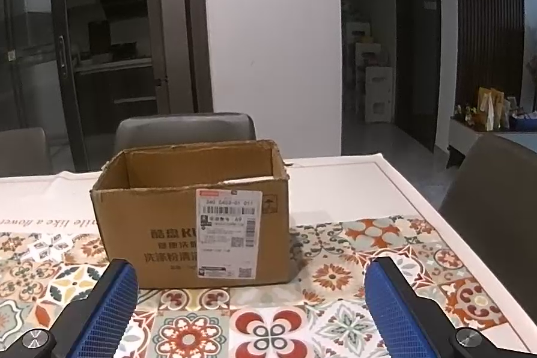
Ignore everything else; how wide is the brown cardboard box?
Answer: For the brown cardboard box, the width is 22.5 centimetres.
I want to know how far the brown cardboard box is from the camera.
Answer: The range from the camera to the brown cardboard box is 40.2 centimetres.
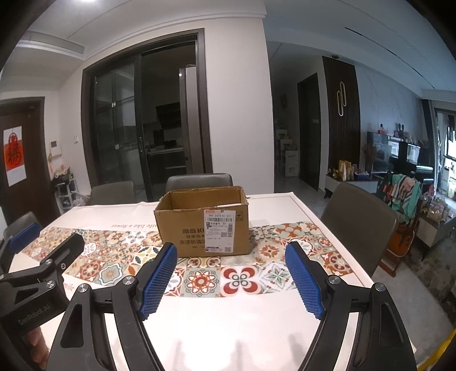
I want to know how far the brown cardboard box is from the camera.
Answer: The range from the camera to the brown cardboard box is 39.9 centimetres.
